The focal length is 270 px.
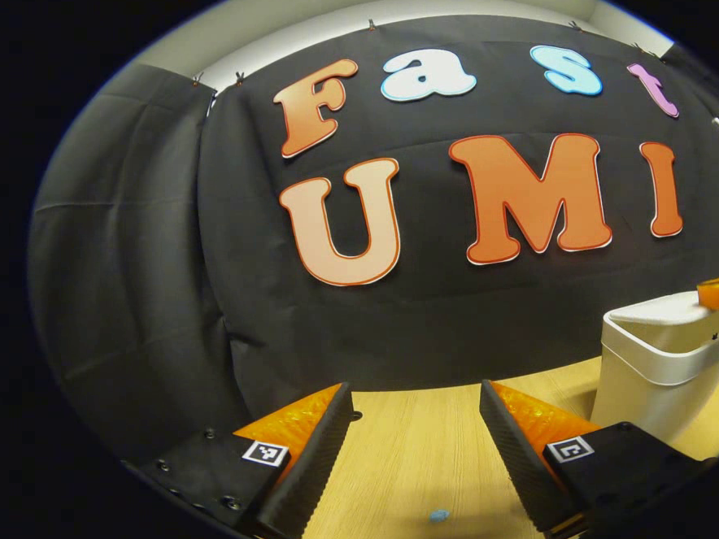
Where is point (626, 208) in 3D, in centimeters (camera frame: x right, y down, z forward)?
(55.3, -15.9, 31.5)

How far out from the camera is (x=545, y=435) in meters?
0.062

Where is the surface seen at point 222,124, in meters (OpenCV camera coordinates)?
(-0.476, -0.518, 0.633)

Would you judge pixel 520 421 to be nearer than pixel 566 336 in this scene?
Yes

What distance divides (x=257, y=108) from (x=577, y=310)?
3.516ft

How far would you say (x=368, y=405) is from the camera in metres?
0.552

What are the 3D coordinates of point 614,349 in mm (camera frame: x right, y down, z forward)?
(317, 119, 196)

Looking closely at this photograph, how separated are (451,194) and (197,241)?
0.655m

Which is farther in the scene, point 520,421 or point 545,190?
point 545,190

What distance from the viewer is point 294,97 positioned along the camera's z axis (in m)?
0.561

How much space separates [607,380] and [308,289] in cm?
63.4

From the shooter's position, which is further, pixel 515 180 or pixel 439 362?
pixel 439 362

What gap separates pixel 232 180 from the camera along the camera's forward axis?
634 millimetres

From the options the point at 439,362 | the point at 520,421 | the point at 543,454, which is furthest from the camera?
the point at 439,362

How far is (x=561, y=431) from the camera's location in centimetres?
6.0

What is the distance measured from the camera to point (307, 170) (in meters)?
0.578

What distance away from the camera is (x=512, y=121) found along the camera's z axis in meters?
0.388

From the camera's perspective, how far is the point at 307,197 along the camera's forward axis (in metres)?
0.582

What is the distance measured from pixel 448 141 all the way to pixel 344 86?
1.080 ft

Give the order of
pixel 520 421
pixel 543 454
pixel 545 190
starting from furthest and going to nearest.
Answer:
pixel 545 190 → pixel 520 421 → pixel 543 454

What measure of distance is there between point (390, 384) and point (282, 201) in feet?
1.911

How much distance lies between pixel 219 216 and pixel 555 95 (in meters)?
0.906
